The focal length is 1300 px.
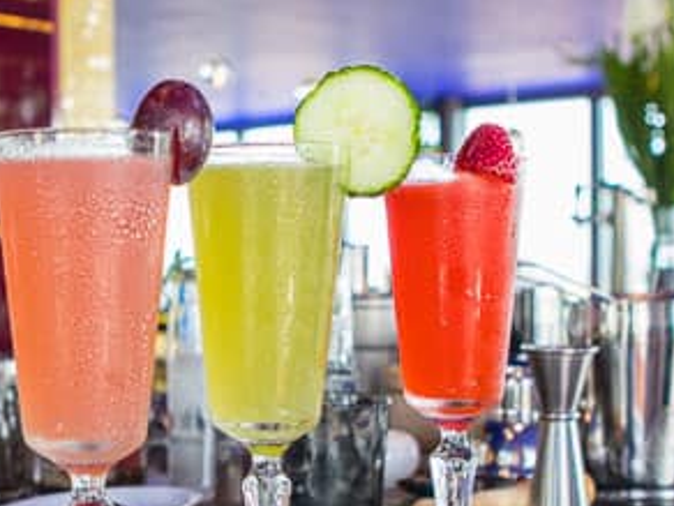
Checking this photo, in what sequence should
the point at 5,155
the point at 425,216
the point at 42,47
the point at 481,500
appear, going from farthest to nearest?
the point at 42,47 > the point at 481,500 > the point at 425,216 > the point at 5,155

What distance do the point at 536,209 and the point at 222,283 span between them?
31cm

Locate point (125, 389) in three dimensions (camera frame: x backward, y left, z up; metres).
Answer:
(-0.78, 0.13, -0.08)

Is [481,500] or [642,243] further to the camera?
[642,243]

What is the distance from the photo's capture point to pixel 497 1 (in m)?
9.41

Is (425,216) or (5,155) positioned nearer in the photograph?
(5,155)

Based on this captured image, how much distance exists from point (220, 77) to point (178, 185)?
10.2 metres

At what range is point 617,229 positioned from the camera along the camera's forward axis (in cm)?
219

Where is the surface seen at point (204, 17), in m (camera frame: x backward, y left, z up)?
(-9.56, 0.98, 1.72)

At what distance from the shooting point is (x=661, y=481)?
1557 mm

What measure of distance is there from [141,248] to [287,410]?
0.17 meters

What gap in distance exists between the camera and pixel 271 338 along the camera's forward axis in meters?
0.87

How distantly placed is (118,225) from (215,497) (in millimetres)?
780

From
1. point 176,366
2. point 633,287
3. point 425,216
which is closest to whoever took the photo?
point 425,216

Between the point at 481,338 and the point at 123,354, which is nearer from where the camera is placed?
the point at 123,354

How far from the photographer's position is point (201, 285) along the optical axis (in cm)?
89

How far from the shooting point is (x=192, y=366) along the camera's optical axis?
155 cm

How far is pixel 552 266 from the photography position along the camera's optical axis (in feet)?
4.80

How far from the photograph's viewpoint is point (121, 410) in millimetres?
772

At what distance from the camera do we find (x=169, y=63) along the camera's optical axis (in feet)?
36.8

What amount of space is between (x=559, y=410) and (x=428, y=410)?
0.28 meters

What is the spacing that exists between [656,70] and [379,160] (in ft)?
6.11

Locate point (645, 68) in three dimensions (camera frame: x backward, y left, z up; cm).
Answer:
(-271, -61, 37)
